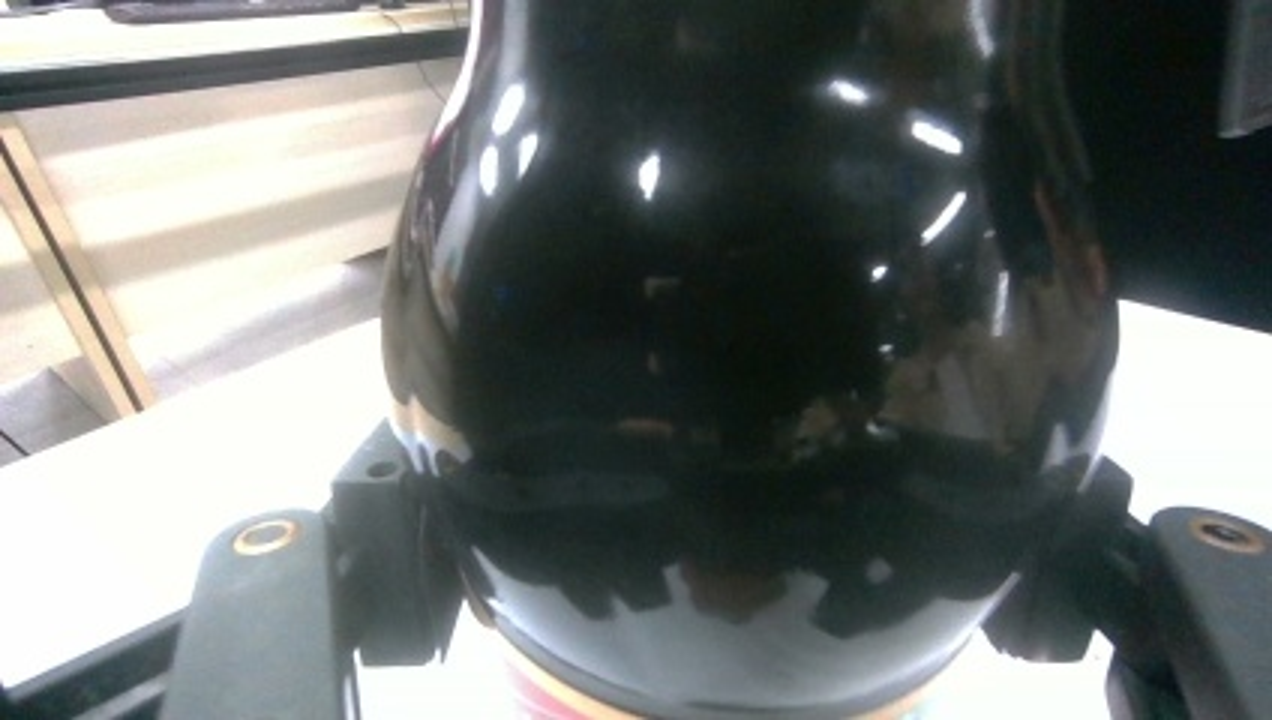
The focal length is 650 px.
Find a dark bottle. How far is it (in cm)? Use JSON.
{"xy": [754, 322], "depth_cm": 5.1}
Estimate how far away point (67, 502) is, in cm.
27.2
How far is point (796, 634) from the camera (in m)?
0.064
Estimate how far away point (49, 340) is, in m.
1.104
